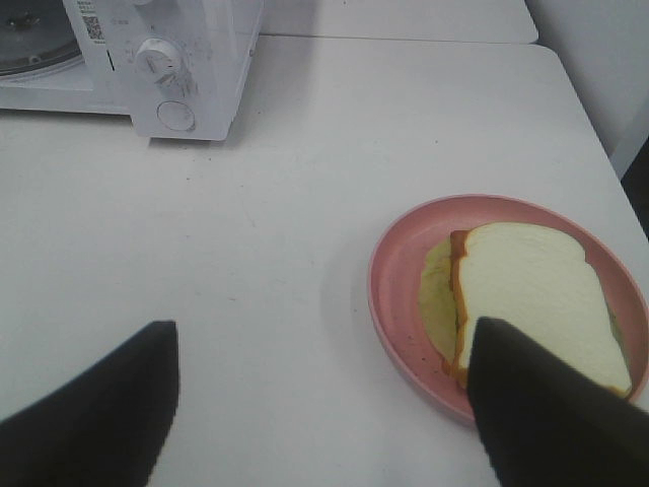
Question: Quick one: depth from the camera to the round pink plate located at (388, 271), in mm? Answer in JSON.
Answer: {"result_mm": 411}

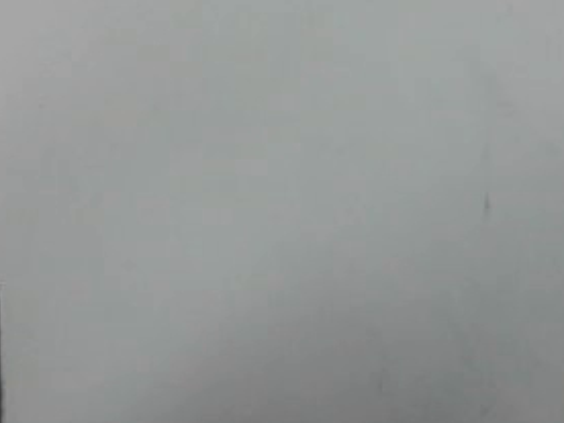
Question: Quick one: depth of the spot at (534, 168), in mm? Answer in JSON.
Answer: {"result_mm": 318}

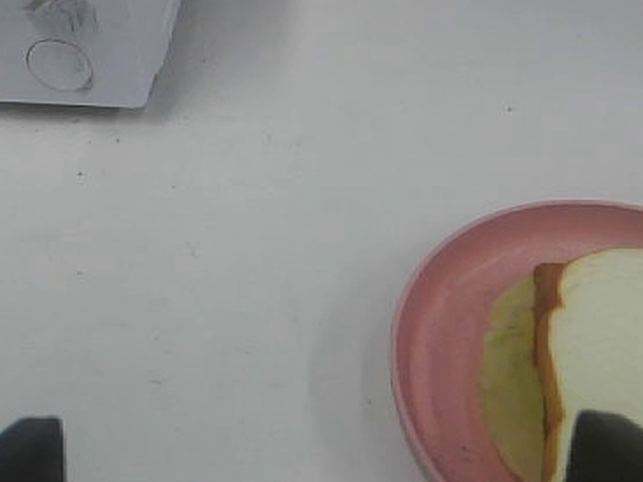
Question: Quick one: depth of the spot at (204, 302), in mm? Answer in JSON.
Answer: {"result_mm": 440}

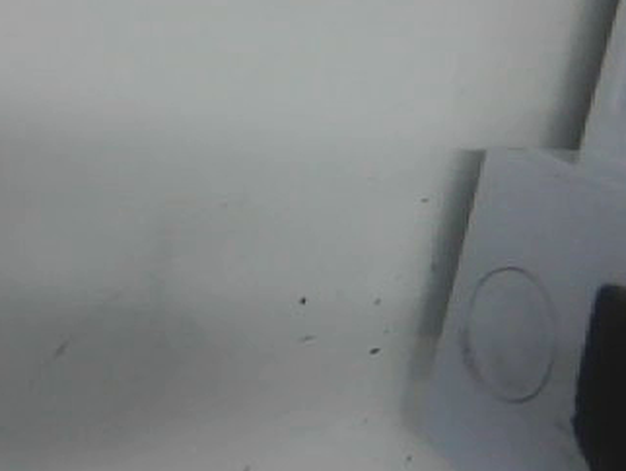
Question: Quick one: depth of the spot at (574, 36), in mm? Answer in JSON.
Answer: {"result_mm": 320}

